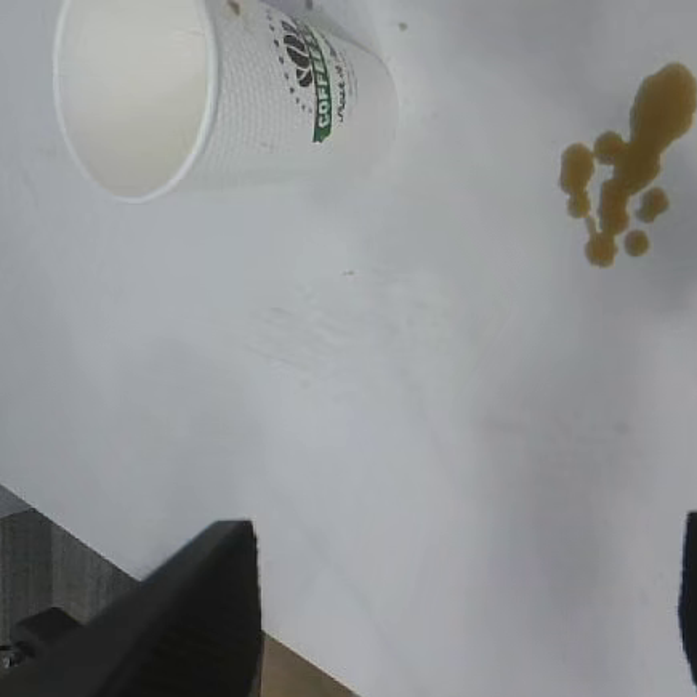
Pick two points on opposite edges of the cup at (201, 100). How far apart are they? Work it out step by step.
Real size ≈ 13.1 cm
Endpoints: (56, 100), (396, 100)
Apparent size = 396 - 56 = 340 px
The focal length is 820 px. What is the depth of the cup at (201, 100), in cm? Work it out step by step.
Distance = focal length · real size / apparent size = 820 · 13.1 / 340 = 31.6 cm
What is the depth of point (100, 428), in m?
0.487
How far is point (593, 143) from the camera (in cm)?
30.5
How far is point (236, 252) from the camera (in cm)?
41.4
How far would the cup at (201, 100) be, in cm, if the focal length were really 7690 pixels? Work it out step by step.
Distance = focal length · real size / apparent size = 7690 · 13.1 / 340 = 296.3 cm
